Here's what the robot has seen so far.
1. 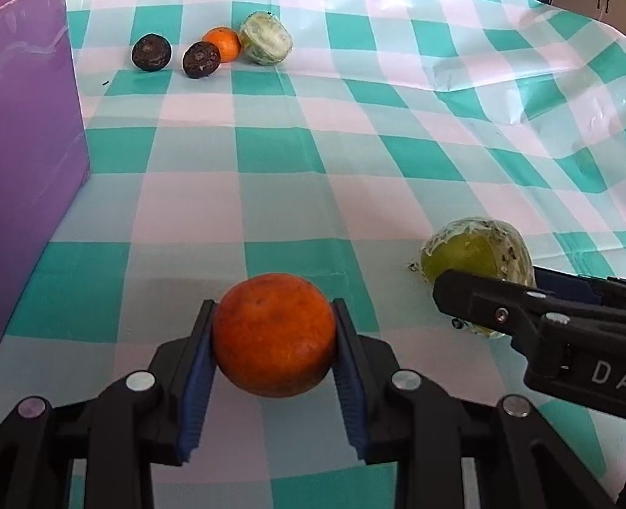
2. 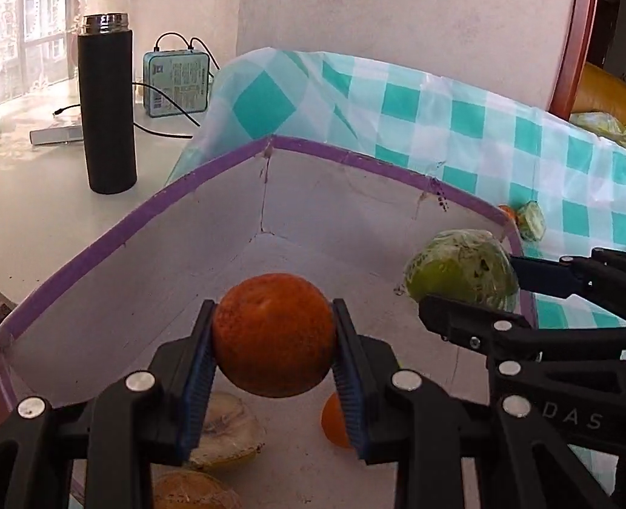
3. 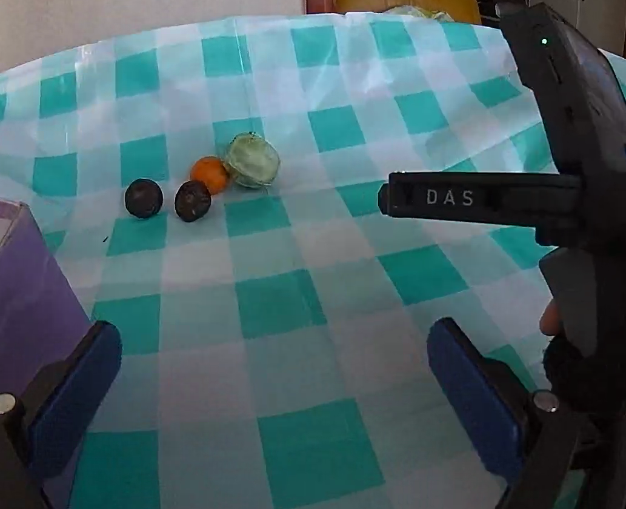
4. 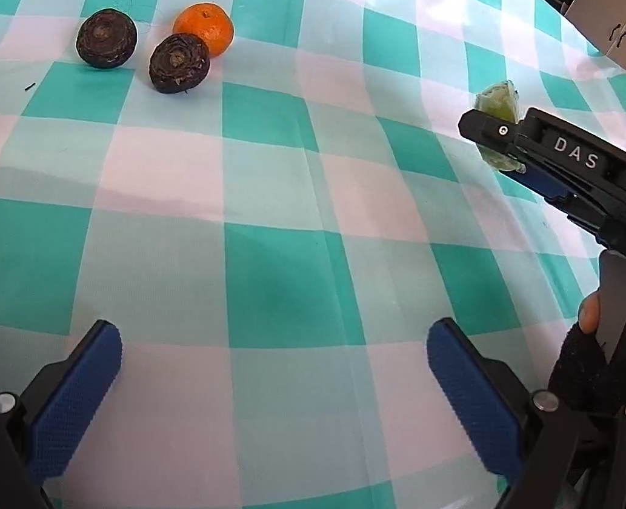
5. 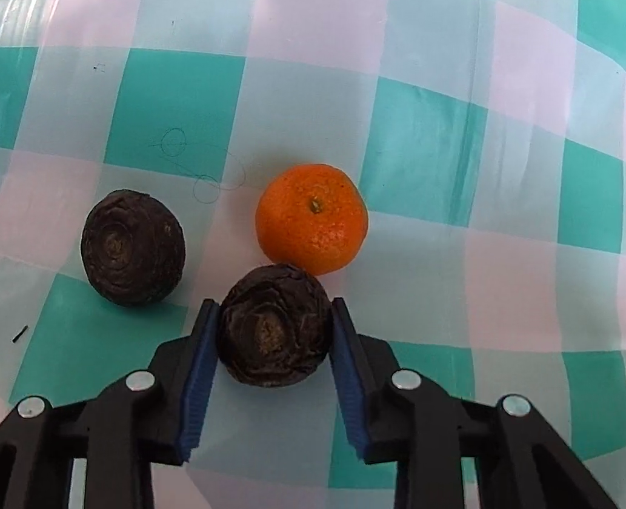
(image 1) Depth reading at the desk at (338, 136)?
Roughly 0.274 m

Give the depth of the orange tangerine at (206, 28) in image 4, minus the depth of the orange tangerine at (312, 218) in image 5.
0.074 m

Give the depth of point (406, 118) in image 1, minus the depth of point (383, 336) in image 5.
0.183 m

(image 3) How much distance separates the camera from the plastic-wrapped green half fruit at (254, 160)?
Roughly 0.362 m

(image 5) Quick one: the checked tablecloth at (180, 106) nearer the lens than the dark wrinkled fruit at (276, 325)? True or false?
False

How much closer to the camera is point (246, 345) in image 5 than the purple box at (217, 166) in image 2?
0.186 m

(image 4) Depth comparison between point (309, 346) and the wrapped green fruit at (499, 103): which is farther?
The wrapped green fruit at (499, 103)

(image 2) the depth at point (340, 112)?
Roughly 0.456 m

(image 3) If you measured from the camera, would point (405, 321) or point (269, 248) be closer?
Point (405, 321)

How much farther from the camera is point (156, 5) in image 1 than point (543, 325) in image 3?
0.158 m

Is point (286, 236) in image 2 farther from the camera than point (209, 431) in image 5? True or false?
True

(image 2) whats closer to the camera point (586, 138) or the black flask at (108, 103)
The black flask at (108, 103)

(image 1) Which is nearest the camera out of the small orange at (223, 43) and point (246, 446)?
Point (246, 446)

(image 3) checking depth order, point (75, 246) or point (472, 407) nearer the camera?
Point (472, 407)

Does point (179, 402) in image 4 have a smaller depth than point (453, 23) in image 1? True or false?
True

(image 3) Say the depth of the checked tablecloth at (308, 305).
Roughly 0.261 m

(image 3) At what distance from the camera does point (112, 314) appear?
Roughly 0.249 m

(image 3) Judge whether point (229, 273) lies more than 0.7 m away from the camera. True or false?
False

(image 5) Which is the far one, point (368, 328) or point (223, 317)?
Point (368, 328)

